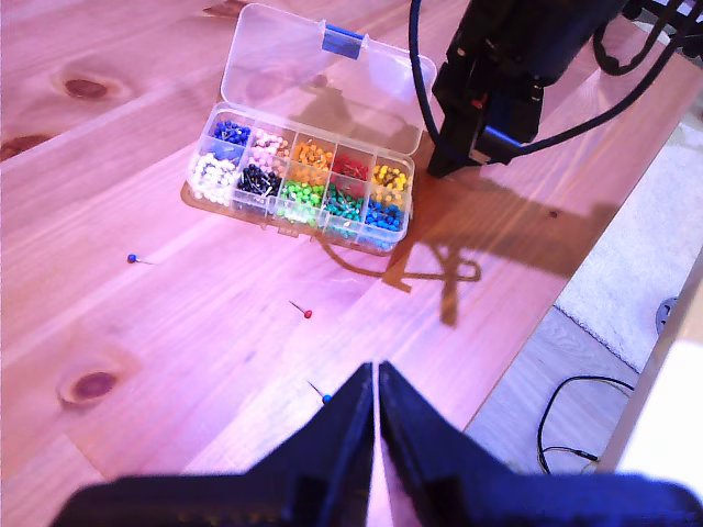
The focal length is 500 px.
<question>How far into the scene is the point at 153,191, counting from the camera (mm)? Return JSON.</question>
<answer>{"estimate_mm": 276}</answer>
<question>How far into the scene is the point at 209,205, counting from the camera (mm)? Return JSON.</question>
<answer>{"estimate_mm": 280}</answer>
<question>How far into the scene is the point at 89,197, counting from the camera (mm)? Return JSON.</question>
<answer>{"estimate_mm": 265}</answer>
<question>How far into the scene is the point at 114,475, counting from the camera (mm)? Return JSON.</question>
<answer>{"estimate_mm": 205}</answer>
<question>How far into the scene is the point at 11,477, counting from the camera (mm)? Return JSON.</question>
<answer>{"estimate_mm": 196}</answer>
<question>How far into the scene is the point at 7,288, counting from the camera (mm)? Return JSON.</question>
<answer>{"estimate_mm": 231}</answer>
<question>Estimate how far the point at 153,191 lies from the point at 7,288 in the physical scene. Use mm. Return JSON.</question>
<answer>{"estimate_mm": 84}</answer>
<question>100mm: is the point at 323,97 farther than that from the camera? Return JSON.</question>
<answer>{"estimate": true}</answer>
